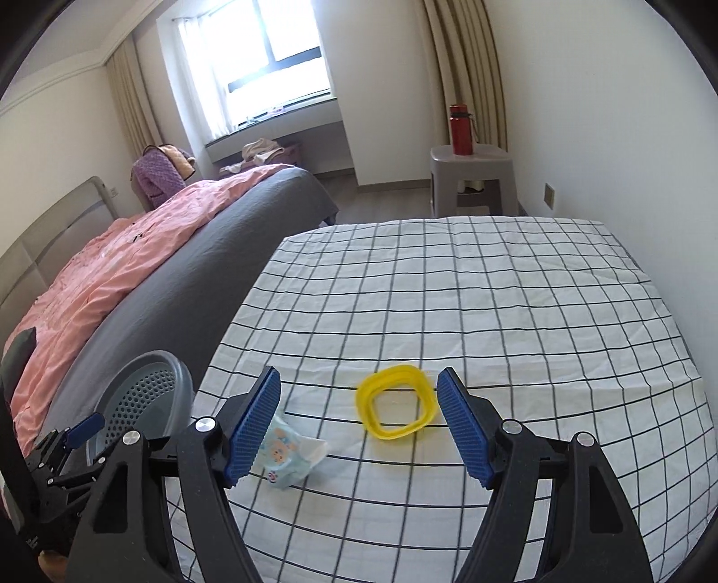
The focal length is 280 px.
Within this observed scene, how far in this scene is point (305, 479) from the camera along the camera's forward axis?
21.3 cm

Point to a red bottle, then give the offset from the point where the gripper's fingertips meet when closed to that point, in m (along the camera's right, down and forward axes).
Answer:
(461, 130), offset (0.344, -0.608, 0.625)

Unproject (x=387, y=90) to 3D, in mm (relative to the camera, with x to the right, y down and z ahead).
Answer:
(177, -1336, 1374)

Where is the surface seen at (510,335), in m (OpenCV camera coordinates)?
(0.173, 0.040, 0.279)

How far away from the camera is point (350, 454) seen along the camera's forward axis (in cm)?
22.6

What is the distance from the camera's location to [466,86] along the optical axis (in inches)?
43.27

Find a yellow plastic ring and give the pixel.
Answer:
[397,407]

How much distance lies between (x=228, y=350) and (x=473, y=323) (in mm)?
323

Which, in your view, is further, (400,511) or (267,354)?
(267,354)

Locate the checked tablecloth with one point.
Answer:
(449, 314)

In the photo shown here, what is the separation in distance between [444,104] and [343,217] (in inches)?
37.95

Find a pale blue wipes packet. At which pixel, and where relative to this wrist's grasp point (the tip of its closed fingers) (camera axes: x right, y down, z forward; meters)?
(287, 455), offset (-0.063, 0.100, 0.079)

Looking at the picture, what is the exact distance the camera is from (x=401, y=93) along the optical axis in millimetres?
1369

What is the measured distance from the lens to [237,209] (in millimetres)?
783

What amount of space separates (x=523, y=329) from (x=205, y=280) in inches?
26.04

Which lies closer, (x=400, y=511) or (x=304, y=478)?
(x=400, y=511)

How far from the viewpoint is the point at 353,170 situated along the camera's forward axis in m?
2.321

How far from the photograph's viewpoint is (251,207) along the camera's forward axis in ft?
2.636

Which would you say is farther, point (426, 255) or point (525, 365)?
point (426, 255)

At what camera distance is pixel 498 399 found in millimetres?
228

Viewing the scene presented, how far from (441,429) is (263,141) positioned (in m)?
2.384

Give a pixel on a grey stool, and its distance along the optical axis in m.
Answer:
(471, 174), 0.770 m
